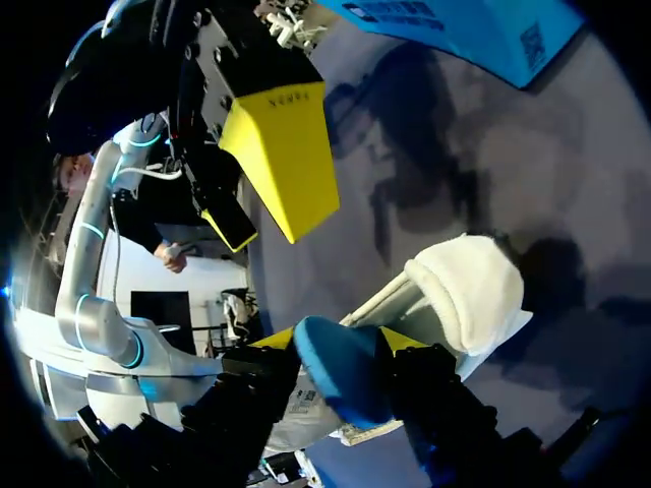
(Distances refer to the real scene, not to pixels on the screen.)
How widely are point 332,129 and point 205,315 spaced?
9.702ft

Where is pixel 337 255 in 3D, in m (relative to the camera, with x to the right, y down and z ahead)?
(-0.003, 0.008, 0.289)

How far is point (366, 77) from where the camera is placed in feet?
0.839

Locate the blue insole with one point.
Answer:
(342, 370)

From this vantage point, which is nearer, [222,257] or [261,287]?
[261,287]

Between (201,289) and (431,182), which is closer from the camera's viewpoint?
(431,182)

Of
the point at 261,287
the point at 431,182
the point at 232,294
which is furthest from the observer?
the point at 232,294

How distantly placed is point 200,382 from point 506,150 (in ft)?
3.057

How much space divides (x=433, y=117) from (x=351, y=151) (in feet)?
0.423

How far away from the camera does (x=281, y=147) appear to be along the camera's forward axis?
0.041 meters

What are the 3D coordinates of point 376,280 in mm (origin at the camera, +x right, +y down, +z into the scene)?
(41, 33, 235)

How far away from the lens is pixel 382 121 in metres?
0.234

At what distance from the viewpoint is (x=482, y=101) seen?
0.441 feet

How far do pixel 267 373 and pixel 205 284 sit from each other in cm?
319.2

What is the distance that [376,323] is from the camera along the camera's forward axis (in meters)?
0.138

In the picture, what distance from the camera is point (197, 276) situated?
257.2 centimetres

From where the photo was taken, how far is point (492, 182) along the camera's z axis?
140mm

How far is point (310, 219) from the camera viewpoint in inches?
2.24
